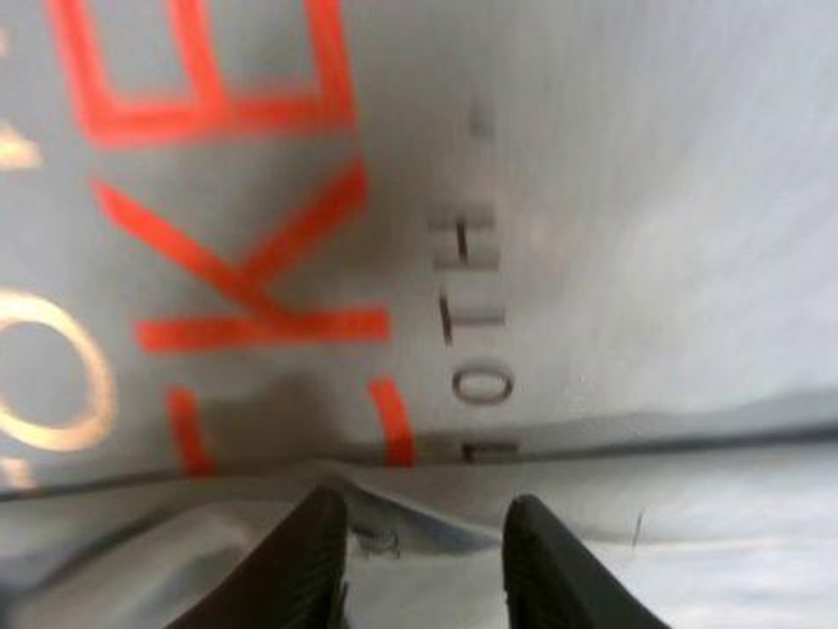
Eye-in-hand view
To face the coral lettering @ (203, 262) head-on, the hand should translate 4.9 cm to the left and 2.8 cm up.
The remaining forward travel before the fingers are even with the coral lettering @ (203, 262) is 4.6 cm.
